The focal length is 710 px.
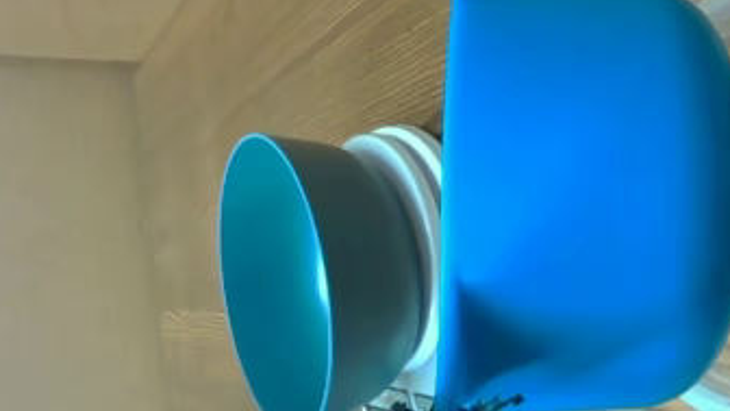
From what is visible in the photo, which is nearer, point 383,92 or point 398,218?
point 398,218

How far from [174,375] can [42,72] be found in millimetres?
463

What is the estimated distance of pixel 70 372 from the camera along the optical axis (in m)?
1.068

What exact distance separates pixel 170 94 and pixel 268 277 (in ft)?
1.827

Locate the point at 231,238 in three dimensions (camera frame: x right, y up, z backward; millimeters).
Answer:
(-83, -20, -463)

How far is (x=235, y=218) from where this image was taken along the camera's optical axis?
460mm

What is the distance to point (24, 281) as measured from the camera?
1.034 meters

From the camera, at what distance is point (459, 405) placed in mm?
84

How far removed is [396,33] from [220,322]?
0.499 meters

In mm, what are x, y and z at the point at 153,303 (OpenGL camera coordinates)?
(-317, -149, -1131)

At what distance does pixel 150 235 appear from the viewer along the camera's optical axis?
1.126m

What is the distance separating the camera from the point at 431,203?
368 mm

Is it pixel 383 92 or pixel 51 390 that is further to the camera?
pixel 51 390

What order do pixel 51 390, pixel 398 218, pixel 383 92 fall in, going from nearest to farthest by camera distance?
pixel 398 218
pixel 383 92
pixel 51 390

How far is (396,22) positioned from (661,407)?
0.912 ft

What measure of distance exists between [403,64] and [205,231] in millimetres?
484

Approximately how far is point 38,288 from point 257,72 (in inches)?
22.25

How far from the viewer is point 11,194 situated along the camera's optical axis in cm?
102.4

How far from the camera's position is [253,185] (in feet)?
1.476

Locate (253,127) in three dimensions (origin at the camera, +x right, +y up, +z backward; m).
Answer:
(-0.104, 0.075, -0.693)

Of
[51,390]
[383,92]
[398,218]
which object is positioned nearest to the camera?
[398,218]

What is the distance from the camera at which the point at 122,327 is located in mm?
1107
